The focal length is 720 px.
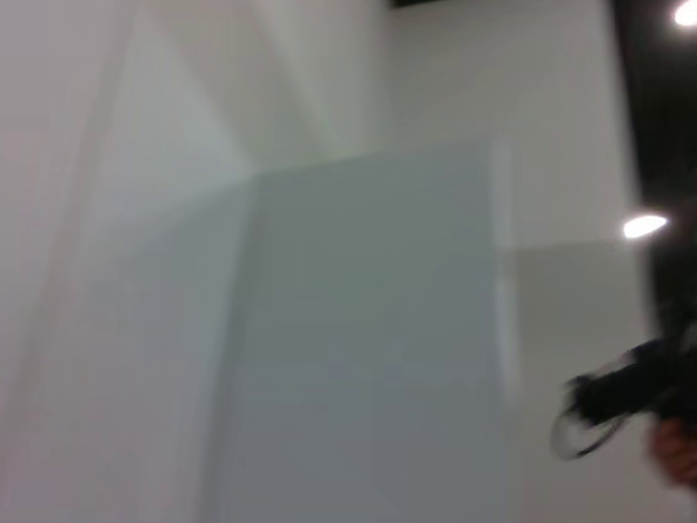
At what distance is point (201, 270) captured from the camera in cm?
100.6

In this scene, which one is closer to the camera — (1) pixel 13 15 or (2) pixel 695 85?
(1) pixel 13 15

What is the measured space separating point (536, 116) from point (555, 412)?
40.65 inches

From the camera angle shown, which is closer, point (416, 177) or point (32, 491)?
point (32, 491)

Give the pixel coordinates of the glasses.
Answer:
(592, 408)

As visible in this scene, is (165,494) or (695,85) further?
(695,85)

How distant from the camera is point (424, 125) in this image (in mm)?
2612

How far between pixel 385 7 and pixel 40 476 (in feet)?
8.39

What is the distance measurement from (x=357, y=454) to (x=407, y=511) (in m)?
0.10

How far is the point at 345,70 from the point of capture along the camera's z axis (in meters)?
2.00

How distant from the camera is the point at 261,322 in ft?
3.43

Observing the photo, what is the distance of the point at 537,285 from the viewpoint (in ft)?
7.33

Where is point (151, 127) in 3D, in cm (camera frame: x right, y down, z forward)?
(-25.2, -17.1, 92.2)

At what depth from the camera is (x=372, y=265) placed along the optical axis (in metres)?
1.05

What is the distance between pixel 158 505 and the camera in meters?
0.84

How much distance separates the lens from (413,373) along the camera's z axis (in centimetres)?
95.8

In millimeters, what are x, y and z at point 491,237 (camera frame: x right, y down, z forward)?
(205, -35, 1032)

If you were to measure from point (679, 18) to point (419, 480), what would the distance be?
3.52 metres
